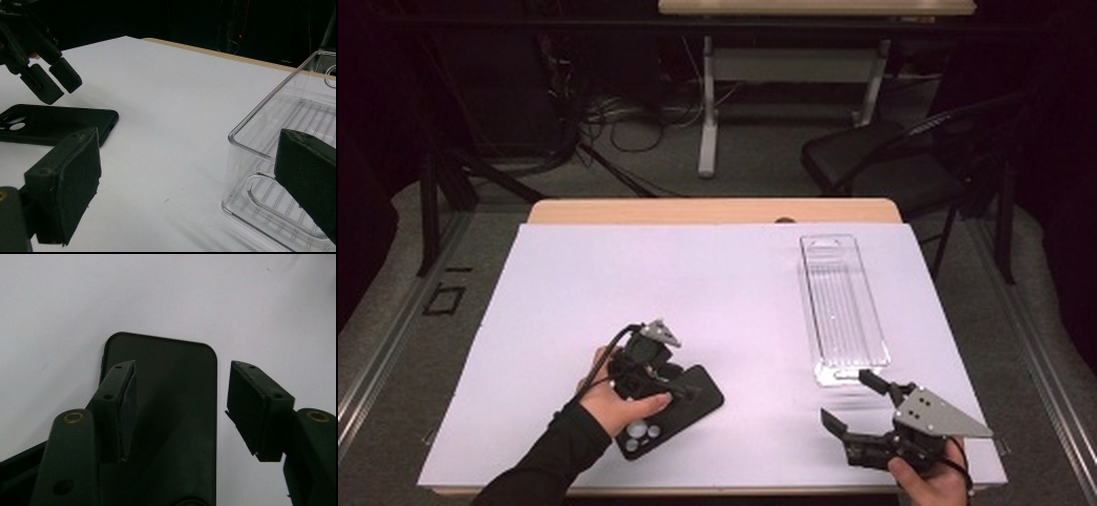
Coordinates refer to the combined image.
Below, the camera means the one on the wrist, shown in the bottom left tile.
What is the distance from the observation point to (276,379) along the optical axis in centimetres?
17.9

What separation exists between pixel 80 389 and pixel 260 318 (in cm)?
15.4

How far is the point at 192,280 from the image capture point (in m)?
0.188

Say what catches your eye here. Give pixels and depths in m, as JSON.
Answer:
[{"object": "case", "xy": [172, 412], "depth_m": 0.149}]

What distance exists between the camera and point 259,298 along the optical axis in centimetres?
19.7

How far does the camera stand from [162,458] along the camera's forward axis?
14.0cm

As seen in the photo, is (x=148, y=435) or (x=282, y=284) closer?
(x=148, y=435)

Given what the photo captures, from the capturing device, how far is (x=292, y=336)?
194 mm

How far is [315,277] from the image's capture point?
0.712 feet

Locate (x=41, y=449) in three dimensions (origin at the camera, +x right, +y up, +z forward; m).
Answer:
(-0.040, -0.022, 0.073)

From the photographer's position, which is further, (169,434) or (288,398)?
(169,434)

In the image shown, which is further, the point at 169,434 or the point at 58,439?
the point at 169,434

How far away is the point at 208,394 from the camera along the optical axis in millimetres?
158

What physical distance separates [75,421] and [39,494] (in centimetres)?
2.6

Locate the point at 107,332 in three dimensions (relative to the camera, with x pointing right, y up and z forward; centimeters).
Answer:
(-4.3, 3.4, 16.3)

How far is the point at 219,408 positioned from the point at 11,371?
139mm

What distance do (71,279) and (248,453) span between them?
17.9 cm

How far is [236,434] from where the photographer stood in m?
0.162
